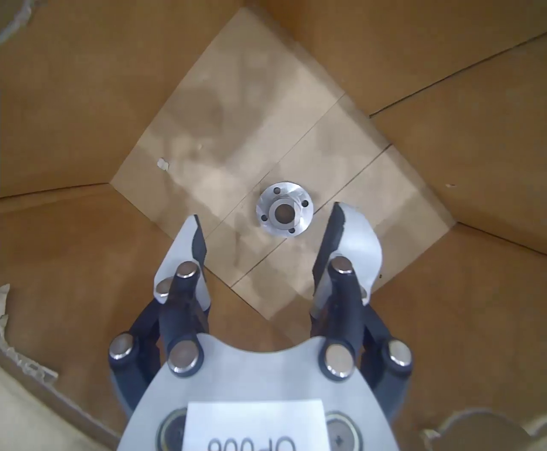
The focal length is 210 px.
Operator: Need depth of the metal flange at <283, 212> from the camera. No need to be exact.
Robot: 19cm
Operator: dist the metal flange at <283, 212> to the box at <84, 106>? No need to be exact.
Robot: 16cm
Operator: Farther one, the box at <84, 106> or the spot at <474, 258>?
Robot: The spot at <474, 258>
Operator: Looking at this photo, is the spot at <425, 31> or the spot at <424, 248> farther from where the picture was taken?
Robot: The spot at <424, 248>
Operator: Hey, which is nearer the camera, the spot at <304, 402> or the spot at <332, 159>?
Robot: The spot at <304, 402>
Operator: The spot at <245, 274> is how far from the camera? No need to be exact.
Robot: 23cm
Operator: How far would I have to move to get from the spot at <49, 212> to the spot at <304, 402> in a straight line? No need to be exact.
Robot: 19cm
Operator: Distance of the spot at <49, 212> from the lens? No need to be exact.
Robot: 14cm
